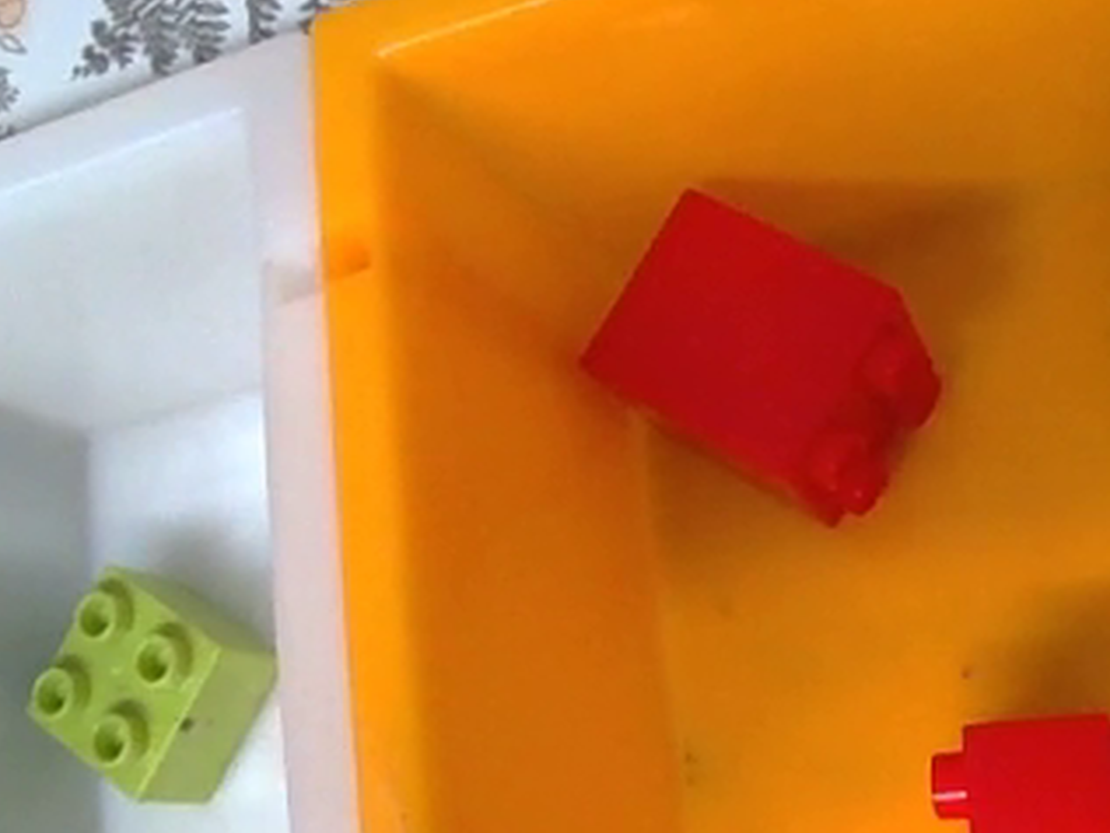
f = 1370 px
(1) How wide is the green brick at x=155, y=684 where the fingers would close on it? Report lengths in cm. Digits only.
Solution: 3.6
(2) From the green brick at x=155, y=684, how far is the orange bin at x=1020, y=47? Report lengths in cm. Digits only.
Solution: 17.4
